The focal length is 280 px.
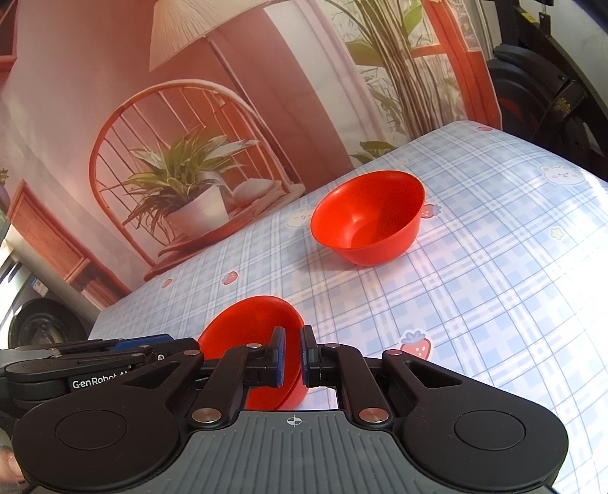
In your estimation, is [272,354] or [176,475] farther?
[272,354]

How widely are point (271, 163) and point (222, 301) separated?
1.018 ft

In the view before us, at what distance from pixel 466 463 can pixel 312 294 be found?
0.857 feet

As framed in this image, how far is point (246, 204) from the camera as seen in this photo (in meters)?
0.592

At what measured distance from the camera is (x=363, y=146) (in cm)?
53.0

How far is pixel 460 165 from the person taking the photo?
305 millimetres

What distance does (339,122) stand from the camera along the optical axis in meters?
0.495

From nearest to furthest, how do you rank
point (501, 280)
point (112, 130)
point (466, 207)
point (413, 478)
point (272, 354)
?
point (413, 478) → point (272, 354) → point (501, 280) → point (466, 207) → point (112, 130)

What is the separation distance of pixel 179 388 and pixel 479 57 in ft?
2.303

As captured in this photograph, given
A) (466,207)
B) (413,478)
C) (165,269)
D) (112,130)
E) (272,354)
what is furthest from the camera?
(165,269)

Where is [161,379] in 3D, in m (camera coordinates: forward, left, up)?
(0.077, 0.040, -0.035)

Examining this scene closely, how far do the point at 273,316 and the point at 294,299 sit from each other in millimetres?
102

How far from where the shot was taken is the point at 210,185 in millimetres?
554

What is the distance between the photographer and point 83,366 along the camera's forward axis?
113 millimetres

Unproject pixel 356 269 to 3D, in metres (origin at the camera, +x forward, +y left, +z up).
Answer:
(0.287, -0.066, -0.004)

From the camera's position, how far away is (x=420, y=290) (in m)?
0.230

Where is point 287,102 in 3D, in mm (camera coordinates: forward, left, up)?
(463, 7, 301)

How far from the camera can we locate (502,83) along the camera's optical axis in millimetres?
449

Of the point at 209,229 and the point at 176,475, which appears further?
the point at 209,229

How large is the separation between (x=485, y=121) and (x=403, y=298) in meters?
0.534

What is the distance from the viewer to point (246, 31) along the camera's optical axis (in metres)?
0.360

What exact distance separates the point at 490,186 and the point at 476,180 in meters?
0.022
